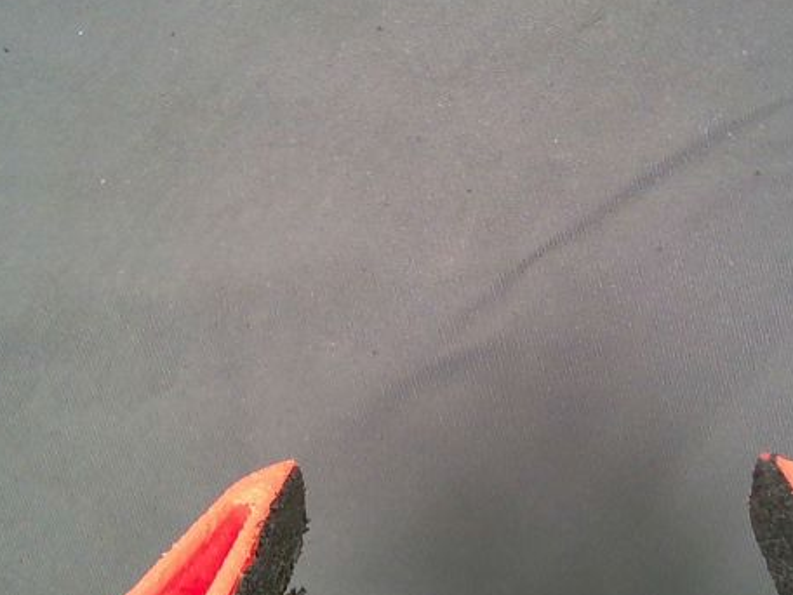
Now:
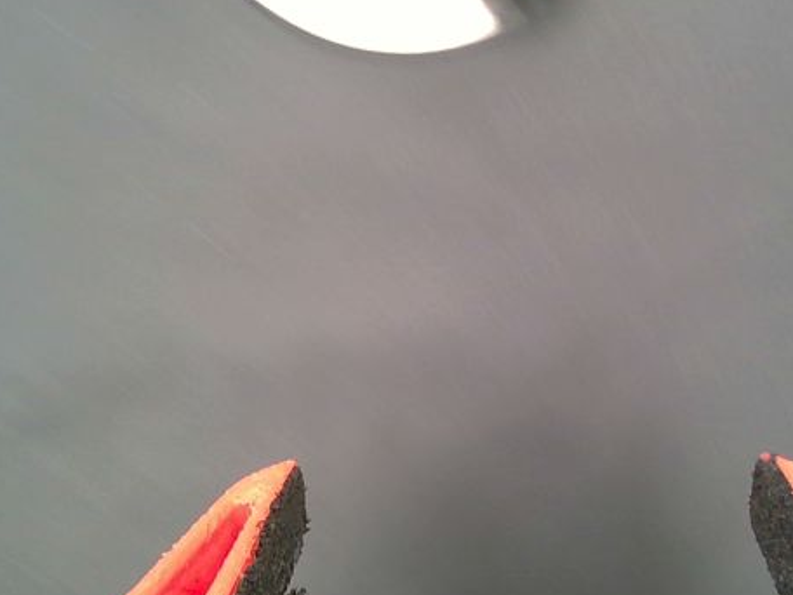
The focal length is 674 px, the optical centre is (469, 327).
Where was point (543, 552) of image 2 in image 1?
[471, 466]
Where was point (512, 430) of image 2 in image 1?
[426, 340]
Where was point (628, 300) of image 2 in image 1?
[537, 191]
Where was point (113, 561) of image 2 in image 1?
[23, 513]
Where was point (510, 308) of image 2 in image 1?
[412, 211]
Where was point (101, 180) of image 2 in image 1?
out of view
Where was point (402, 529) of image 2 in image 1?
[321, 455]
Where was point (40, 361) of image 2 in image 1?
out of view
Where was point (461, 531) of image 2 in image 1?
[383, 451]
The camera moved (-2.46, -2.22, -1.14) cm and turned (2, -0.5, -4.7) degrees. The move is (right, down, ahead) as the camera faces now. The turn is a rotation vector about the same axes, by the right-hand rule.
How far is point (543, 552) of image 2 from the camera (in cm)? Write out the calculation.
Match in image 1: (471, 466)
Lens distortion: small
Without the rotation = (471, 466) rotated by (-2, 0.5, 4.7) degrees = (464, 491)
Disparity in x = 464 - 543 = -79 px
Pixels from centre = 464 - 469 = -5 px
Depth = (focal length · move right - pixels from centre · move ahead) / disparity = (674 · (-2.46) - (-5) · (-1.14)) / (-79) = (-1658.04 - 5.7) / (-79) = -1663.74 / (-79) = 21.1 cm
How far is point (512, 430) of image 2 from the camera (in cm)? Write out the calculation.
Match in image 1: (426, 340)
Lens distortion: small
Without the rotation = (426, 340) rotated by (-2, 0.5, 4.7) degrees = (430, 360)
Disparity in x = 430 - 512 = -82 px
Pixels from centre = 430 - 469 = -39 px
Depth = (focal length · move right - pixels from centre · move ahead) / disparity = (674 · (-2.46) - (-39) · (-1.14)) / (-82) = (-1658.04 - 44.46) / (-82) = -1702.5 / (-82) = 20.8 cm
